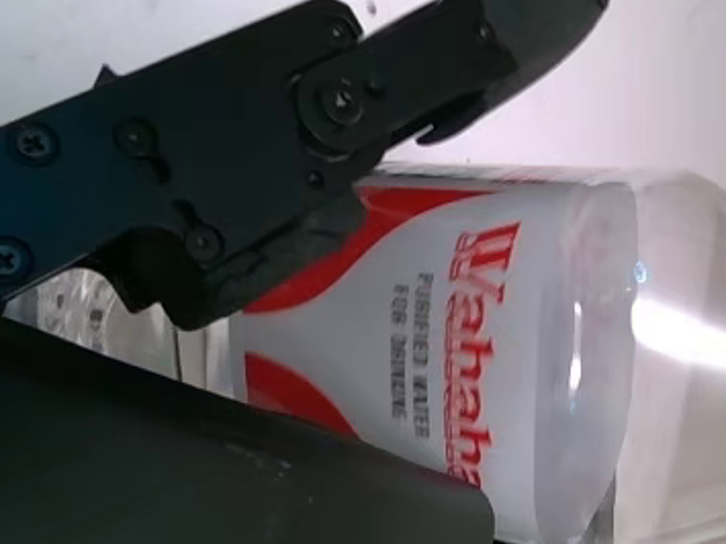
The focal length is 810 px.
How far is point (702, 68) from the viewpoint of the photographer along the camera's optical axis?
60.6cm

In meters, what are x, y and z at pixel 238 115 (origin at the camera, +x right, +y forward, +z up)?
(-0.012, 0.080, 0.015)

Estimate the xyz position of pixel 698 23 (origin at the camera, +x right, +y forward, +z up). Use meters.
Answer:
(0.252, 0.585, 0.187)

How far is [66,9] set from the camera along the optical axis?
16.8 cm

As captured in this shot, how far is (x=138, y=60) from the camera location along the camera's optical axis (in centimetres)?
18.3

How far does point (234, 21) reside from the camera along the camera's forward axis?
204 mm

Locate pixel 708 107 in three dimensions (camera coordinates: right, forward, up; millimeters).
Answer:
(285, 640, 136)

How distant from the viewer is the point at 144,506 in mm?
61

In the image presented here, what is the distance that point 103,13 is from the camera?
17.4 centimetres

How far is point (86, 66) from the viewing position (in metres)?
0.173

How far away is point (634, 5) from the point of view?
45.5 centimetres

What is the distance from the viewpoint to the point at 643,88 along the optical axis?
1.585 ft
